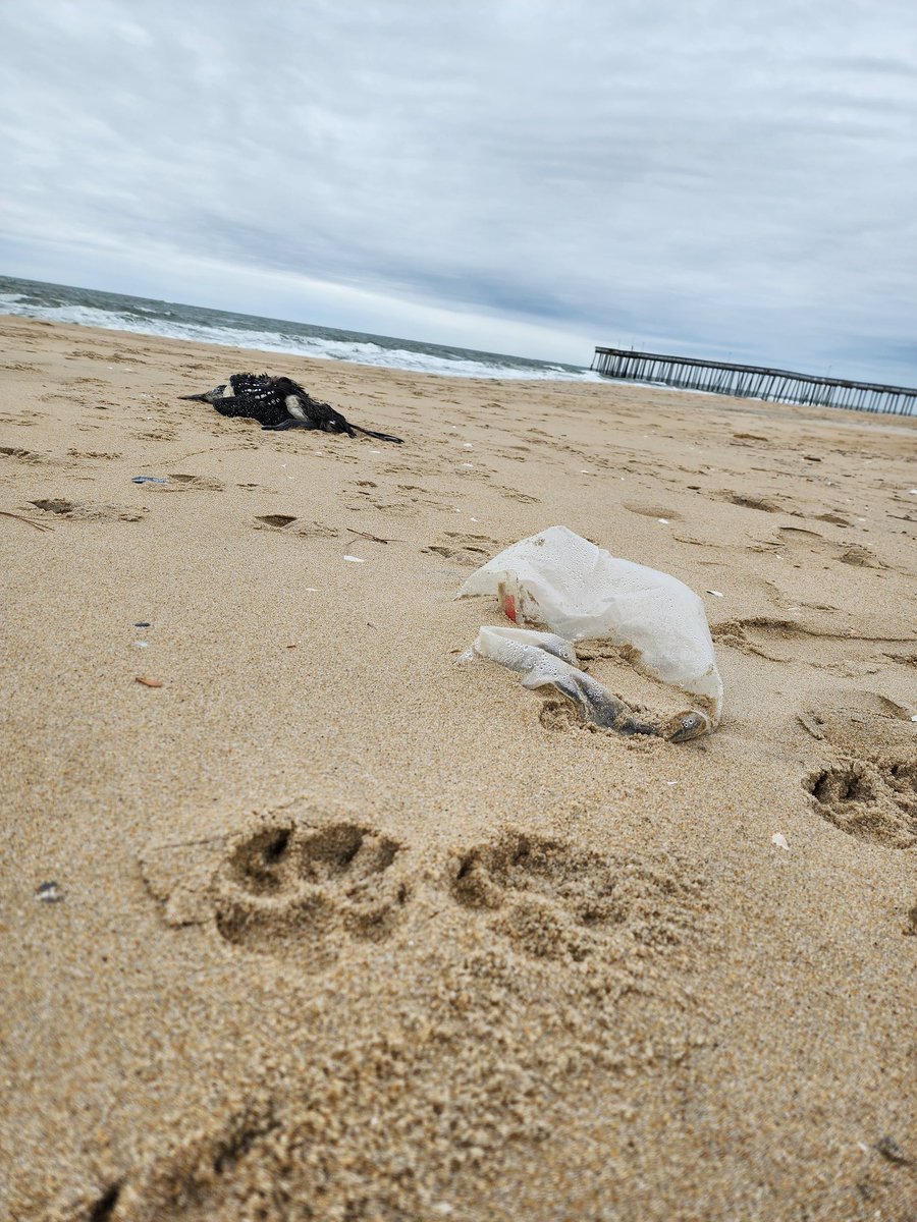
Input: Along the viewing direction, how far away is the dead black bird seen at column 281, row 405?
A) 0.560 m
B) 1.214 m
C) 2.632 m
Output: C
